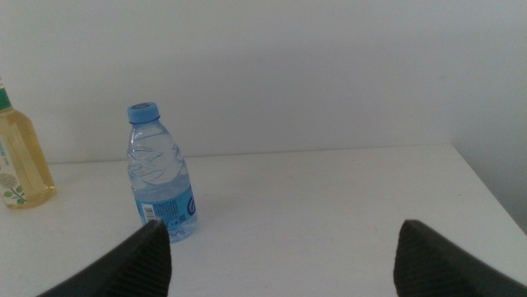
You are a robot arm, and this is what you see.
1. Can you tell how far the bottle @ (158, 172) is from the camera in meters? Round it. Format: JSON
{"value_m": 0.41}
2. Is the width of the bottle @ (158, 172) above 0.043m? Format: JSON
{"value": true}
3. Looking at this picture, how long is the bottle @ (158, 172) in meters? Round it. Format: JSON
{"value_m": 0.16}
